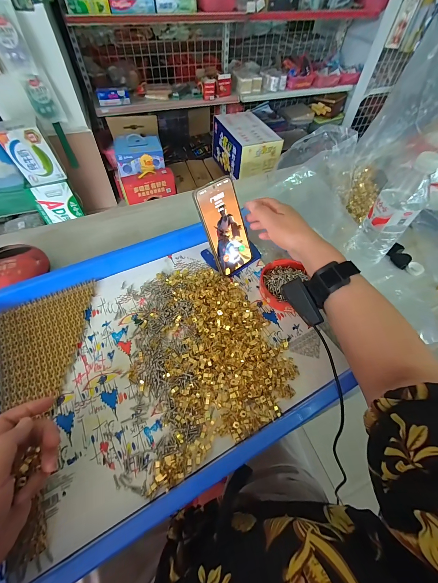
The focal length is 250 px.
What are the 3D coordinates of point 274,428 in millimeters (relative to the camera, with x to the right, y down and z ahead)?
(70, 172, 308)

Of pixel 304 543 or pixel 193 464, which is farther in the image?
pixel 193 464

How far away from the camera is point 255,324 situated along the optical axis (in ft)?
1.296

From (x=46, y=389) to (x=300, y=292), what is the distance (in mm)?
370

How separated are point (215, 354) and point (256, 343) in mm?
66

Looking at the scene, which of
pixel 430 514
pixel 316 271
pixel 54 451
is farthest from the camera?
pixel 316 271

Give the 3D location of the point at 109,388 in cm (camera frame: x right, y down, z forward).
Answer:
(-15.2, 13.5, 34.2)

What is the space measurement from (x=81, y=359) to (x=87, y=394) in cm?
5.4

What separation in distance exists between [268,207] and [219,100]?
66.04 inches

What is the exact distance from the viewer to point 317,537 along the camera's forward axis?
220 millimetres

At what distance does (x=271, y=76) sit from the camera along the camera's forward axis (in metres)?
1.660

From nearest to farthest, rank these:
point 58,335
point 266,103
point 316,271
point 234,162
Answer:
point 316,271, point 58,335, point 234,162, point 266,103

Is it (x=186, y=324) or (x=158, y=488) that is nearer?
(x=158, y=488)

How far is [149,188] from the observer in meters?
1.477

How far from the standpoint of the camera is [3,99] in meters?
1.157

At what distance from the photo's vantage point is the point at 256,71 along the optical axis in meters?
1.843

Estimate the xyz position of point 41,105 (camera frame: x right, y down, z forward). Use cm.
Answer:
(-87.4, -91.5, 121.2)

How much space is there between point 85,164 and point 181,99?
2.385 feet

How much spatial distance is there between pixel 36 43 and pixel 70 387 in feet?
5.049

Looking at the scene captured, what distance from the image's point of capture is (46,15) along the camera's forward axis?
1.044 m

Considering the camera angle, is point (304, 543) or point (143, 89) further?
point (143, 89)

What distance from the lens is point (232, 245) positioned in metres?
0.438

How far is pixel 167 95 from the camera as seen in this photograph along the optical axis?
1.539 m
